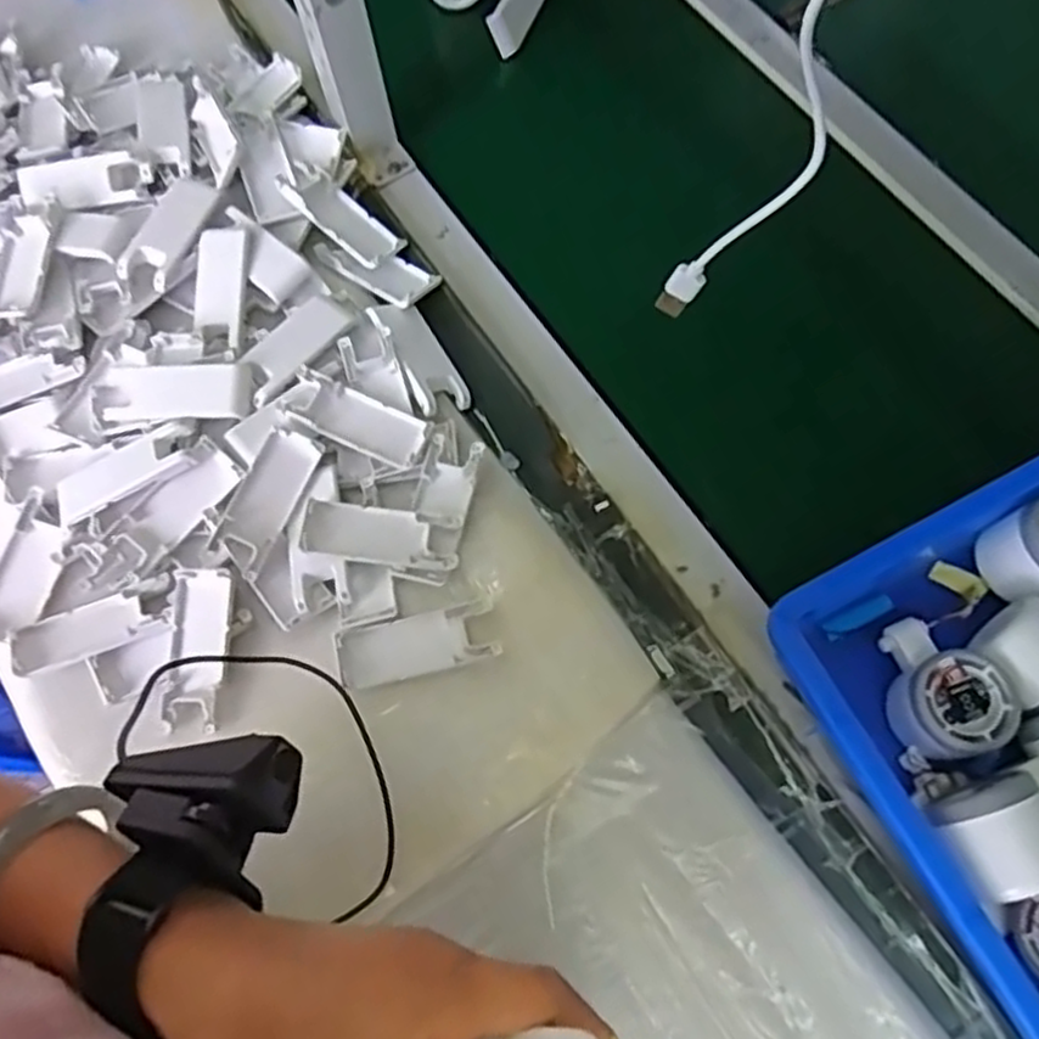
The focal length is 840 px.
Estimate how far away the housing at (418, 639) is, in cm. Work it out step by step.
Edges: (340, 679), (499, 644)
True span ≈ 10.4 cm
Span in the image = sqrt((499 - 340)^2 + (679 - 644)^2) = 163 px
Depth = focal length * true span / span in the image = 840 * 10.4 / 163 = 53.6 cm
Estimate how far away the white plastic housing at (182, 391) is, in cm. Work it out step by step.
Edges: (93, 397), (251, 391)
True span ≈ 11.0 cm
Span in the image = sqrt((251 - 93)^2 + (397 - 391)^2) = 158 px
Depth = focal length * true span / span in the image = 840 * 11.0 / 158 = 58.5 cm
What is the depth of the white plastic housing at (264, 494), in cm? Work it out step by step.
Edges: (305, 435), (233, 562)
True span ≈ 9.8 cm
Span in the image = sqrt((305 - 233)^2 + (562 - 435)^2) = 146 px
Depth = focal length * true span / span in the image = 840 * 9.8 / 146 = 56.4 cm
